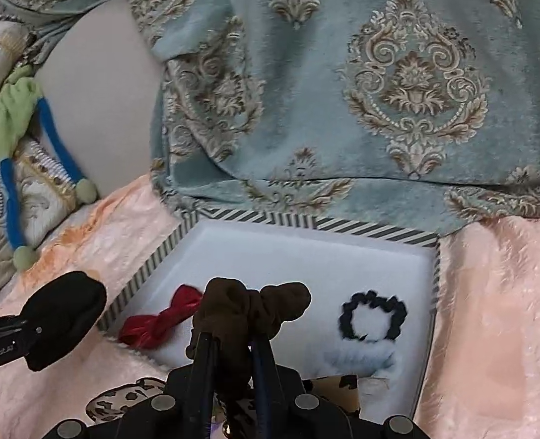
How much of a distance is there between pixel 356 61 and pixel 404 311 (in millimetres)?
326

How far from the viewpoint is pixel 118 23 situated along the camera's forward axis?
19.90 inches

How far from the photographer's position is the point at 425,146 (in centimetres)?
37.5

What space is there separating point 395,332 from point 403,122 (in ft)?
0.90

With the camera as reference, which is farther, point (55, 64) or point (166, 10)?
point (55, 64)

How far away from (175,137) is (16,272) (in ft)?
1.72

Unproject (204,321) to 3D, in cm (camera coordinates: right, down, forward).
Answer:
(-2.7, 4.2, 12.0)

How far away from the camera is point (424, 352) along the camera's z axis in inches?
8.43

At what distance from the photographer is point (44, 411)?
0.751ft

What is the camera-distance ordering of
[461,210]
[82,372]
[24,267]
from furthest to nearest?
[24,267]
[461,210]
[82,372]

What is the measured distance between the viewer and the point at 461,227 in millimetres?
320

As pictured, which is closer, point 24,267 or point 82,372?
point 82,372

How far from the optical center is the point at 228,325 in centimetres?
11.7

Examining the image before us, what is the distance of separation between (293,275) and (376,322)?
11.0 centimetres

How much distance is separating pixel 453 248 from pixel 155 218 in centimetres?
47.6

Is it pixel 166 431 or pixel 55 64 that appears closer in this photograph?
pixel 166 431

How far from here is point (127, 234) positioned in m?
0.51

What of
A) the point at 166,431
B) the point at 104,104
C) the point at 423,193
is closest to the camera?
the point at 166,431

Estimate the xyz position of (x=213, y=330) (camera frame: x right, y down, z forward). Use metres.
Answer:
(-0.022, 0.044, 0.115)

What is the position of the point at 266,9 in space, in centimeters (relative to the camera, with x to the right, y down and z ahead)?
(0.7, -29.9, 35.9)

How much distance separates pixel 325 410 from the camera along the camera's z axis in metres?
0.07

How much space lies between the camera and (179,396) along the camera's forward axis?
7.6 cm

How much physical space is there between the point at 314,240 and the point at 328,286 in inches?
2.89
